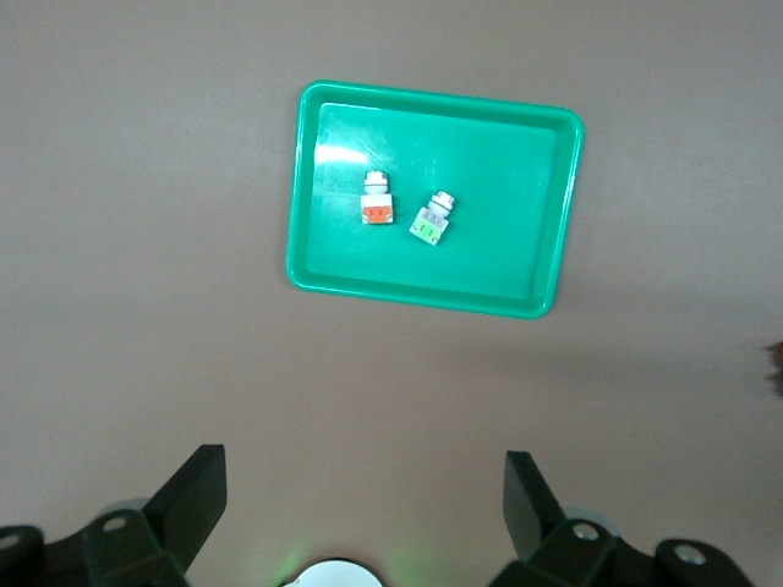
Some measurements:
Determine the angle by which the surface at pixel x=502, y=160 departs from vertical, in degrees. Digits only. 89
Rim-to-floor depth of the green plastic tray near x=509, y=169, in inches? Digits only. 1
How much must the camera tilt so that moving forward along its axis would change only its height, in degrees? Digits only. 11
